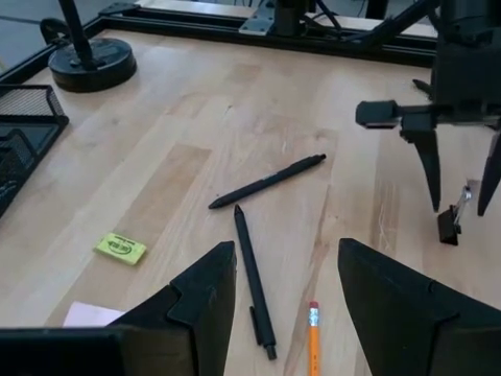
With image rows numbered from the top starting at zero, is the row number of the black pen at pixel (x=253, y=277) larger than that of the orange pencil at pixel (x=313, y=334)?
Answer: no
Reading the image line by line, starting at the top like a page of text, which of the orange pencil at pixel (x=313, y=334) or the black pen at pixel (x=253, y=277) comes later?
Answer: the orange pencil
